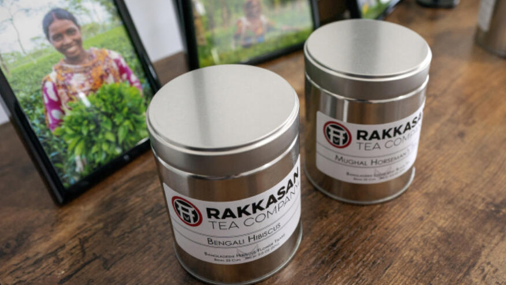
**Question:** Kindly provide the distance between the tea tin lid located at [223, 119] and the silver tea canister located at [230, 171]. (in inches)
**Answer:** 1.1 inches.

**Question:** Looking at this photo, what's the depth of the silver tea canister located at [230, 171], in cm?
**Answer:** 31.6 centimetres.

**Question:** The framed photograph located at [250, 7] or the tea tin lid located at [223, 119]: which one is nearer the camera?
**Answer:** The tea tin lid.

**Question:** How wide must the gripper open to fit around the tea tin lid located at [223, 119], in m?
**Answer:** 0.082 metres.

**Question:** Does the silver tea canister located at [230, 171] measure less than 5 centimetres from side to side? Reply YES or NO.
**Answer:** NO.

